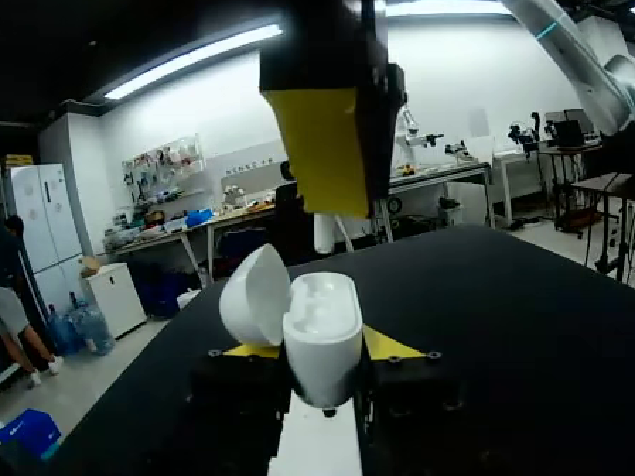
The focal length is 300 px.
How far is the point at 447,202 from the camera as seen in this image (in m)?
2.827

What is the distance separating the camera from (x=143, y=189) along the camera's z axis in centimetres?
316.3

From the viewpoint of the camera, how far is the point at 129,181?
10.378 feet

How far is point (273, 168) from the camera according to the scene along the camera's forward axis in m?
3.012

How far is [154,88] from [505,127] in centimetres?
421.5

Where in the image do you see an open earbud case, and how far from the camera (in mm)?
[323, 319], 93 mm

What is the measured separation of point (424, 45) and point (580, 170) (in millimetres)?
2367

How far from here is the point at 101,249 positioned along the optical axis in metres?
2.865

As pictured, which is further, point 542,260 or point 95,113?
point 95,113

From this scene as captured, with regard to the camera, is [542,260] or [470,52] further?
[470,52]

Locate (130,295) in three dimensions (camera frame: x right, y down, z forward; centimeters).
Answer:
(-175.1, 57.3, 237.7)

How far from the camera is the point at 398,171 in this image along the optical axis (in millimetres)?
2574

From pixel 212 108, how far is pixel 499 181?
3291mm

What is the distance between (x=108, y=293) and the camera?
2.155 m

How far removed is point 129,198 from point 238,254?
1.840 m

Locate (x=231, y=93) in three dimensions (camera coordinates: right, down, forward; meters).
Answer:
(-0.968, -1.570, 2.919)

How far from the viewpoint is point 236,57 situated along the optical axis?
9.310 feet

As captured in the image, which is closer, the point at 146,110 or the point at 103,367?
the point at 103,367
